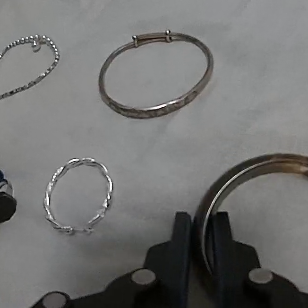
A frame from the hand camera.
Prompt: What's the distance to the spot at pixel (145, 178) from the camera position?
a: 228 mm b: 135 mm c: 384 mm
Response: b: 135 mm

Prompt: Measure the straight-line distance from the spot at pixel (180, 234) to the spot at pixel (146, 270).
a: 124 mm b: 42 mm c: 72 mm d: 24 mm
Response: d: 24 mm

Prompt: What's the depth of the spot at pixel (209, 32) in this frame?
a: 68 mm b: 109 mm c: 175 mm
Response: c: 175 mm

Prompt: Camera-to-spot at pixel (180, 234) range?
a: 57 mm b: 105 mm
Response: b: 105 mm

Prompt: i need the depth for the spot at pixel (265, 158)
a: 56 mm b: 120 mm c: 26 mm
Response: b: 120 mm

